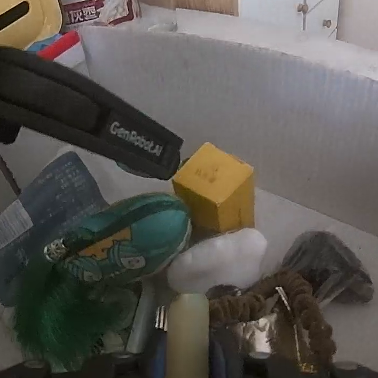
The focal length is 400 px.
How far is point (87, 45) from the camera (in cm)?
26.0
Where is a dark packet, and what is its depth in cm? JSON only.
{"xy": [327, 264], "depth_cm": 19.5}
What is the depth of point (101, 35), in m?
0.25
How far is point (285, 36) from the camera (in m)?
0.41
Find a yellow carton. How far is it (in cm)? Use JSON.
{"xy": [218, 195], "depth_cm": 18.9}
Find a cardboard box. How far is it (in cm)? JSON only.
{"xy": [305, 116], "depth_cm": 21.1}
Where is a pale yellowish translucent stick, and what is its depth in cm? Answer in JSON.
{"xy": [190, 340], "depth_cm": 12.9}
